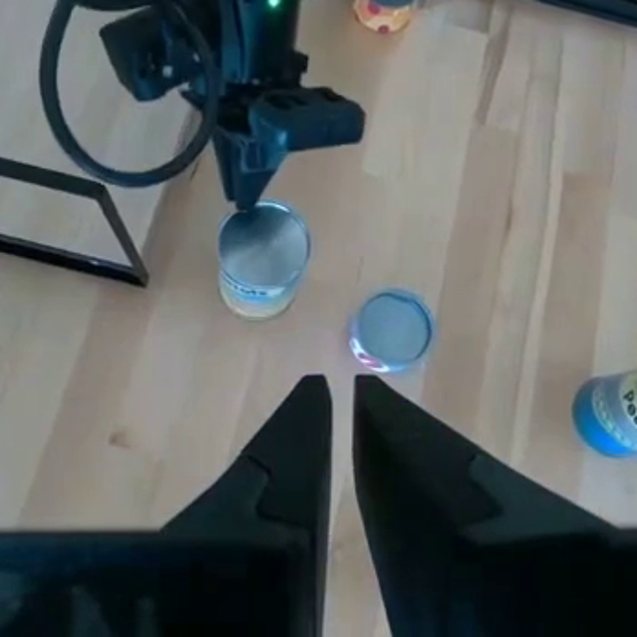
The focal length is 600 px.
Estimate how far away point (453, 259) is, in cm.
53.4
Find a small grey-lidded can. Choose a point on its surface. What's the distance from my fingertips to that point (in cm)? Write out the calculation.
Where the fingertips would meet: pixel (333, 405), depth ≈ 10.9 cm
Small grey-lidded can: pixel (262, 233), depth ≈ 42.2 cm
Ahead = object depth − fingertip depth = 42.2 − 10.9 = 31.3 cm
Right of the fingertips ≈ -2.0 cm
Down from the fingertips ≈ -6.8 cm
Straight-line distance = √(ahead² + right² + down²) = √(31.3² + (-2.0)² + (-6.8)²) = 32.1 cm
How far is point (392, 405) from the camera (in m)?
0.092
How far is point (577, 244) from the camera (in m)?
0.545
